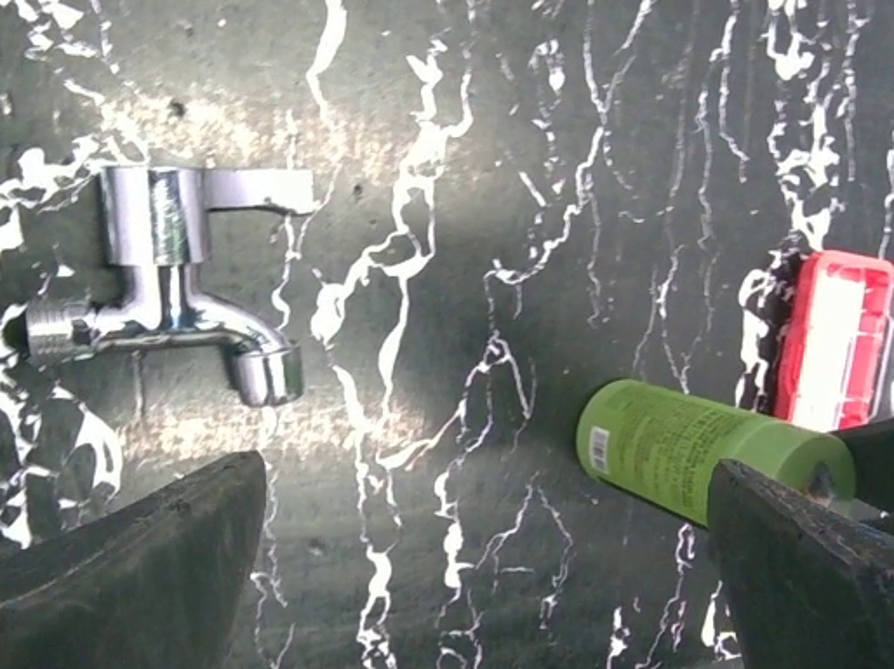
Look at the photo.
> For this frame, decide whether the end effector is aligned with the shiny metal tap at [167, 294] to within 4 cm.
nope
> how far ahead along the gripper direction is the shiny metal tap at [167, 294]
8.3 cm
